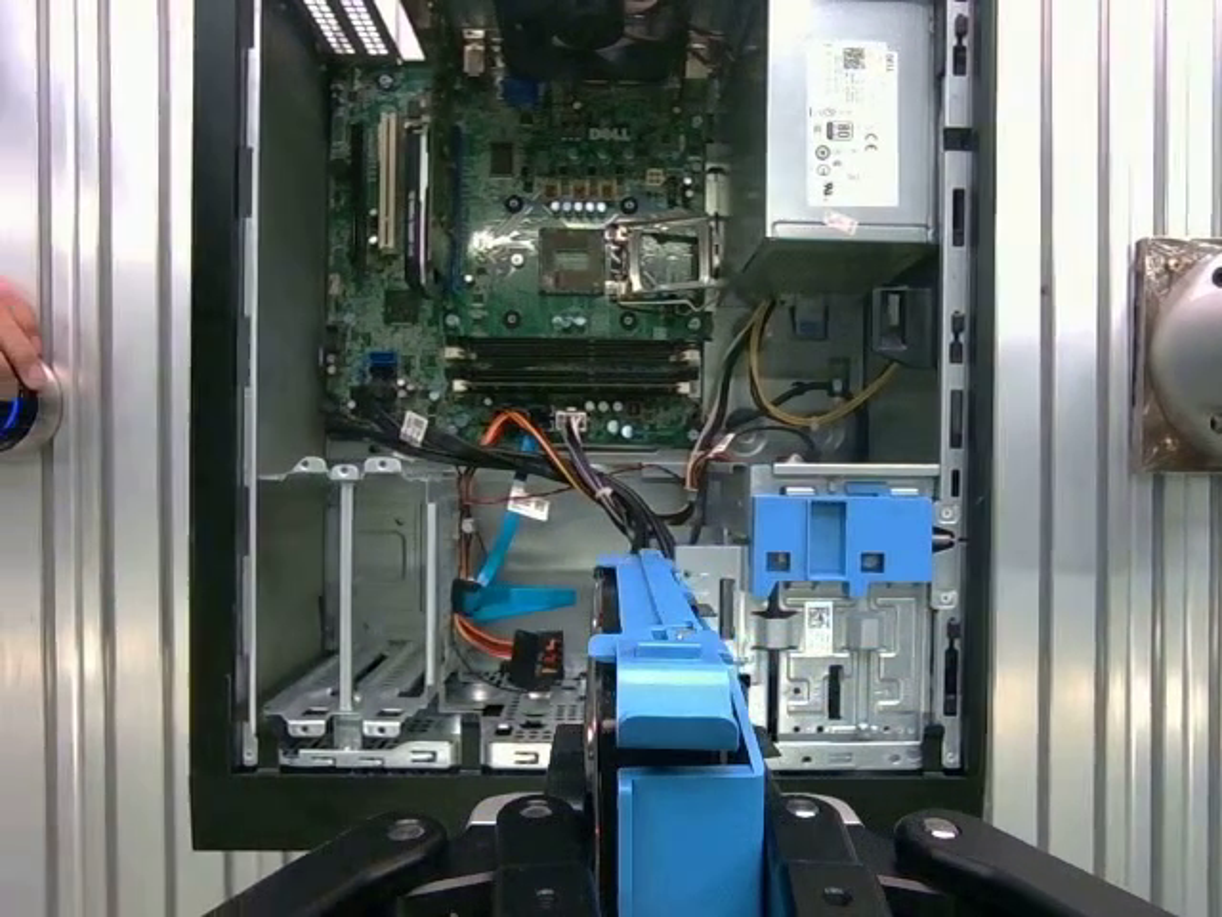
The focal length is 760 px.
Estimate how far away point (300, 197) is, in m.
0.434
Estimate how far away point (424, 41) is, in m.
0.461
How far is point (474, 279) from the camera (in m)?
0.488
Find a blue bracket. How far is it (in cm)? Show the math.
Pixel: (863, 535)
Edge pixels: (752, 542), (929, 539)
Span in the image = √((929 - 752)² + (542 - 539)²) = 177 px
Physical span ≈ 8.1 cm
Distance = focal length × physical span / span in the image = 760 × 8.1 / 177 = 34.8 cm
